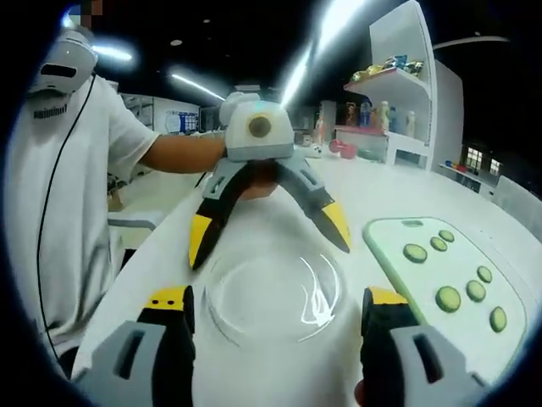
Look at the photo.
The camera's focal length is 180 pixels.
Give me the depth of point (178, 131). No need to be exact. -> ~519 centimetres.
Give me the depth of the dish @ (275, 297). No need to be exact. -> ~13 centimetres.
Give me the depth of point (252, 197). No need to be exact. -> ~23 centimetres.
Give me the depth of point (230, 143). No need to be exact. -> ~18 centimetres.
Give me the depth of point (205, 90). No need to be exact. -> ~480 centimetres.
